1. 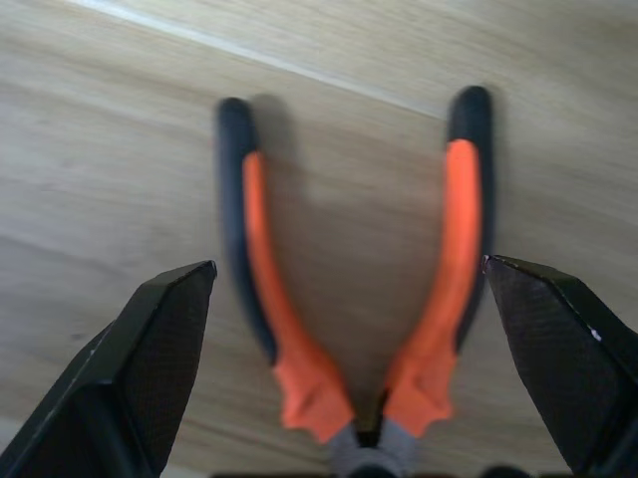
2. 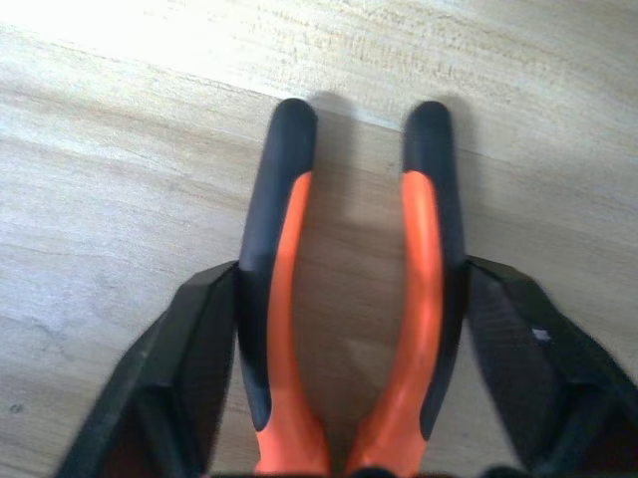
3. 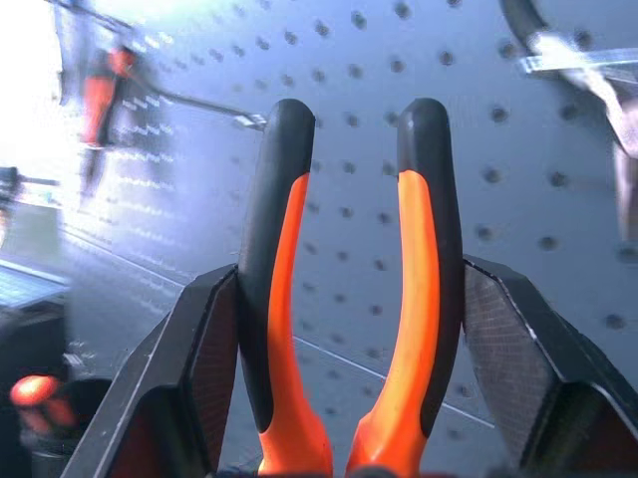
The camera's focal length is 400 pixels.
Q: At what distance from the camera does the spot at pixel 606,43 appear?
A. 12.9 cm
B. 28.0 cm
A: A
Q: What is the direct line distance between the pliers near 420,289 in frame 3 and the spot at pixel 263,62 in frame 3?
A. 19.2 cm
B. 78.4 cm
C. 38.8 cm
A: A
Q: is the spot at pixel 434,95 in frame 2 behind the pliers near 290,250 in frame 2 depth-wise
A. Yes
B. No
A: A
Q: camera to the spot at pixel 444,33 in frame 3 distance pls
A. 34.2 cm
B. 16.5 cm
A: B
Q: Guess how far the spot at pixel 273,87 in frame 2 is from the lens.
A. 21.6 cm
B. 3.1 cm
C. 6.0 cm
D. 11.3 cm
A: D
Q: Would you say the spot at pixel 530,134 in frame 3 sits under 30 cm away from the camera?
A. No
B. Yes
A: B
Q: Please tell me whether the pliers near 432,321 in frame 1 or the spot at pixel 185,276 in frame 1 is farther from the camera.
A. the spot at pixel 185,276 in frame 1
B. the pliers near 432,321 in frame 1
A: B
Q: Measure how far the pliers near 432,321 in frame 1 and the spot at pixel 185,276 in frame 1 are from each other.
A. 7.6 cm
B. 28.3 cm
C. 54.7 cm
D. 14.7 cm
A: A
